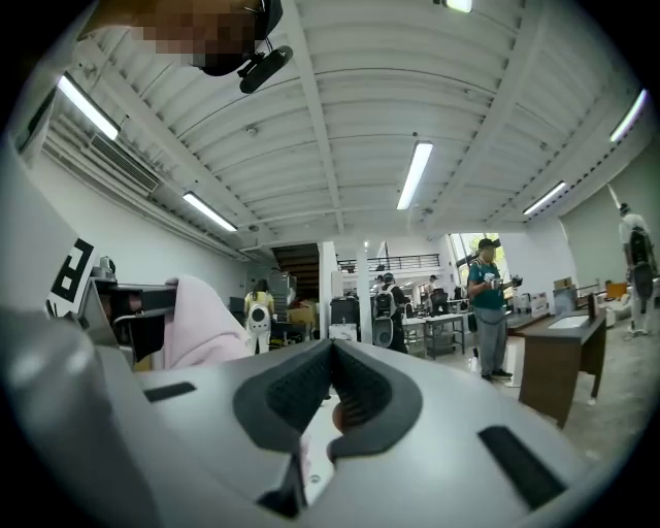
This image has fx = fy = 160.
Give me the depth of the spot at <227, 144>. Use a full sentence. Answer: In this image, the depth of the spot at <227, 144> is roughly 138.9 centimetres.
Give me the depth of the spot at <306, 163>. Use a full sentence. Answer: In this image, the depth of the spot at <306, 163> is roughly 186.2 centimetres.
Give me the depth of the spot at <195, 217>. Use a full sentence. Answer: In this image, the depth of the spot at <195, 217> is roughly 262.2 centimetres.
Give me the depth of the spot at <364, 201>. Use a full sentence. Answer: In this image, the depth of the spot at <364, 201> is roughly 271.1 centimetres.
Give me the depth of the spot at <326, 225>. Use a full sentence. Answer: In this image, the depth of the spot at <326, 225> is roughly 351.0 centimetres.
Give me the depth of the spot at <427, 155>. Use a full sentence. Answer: In this image, the depth of the spot at <427, 155> is roughly 134.3 centimetres.
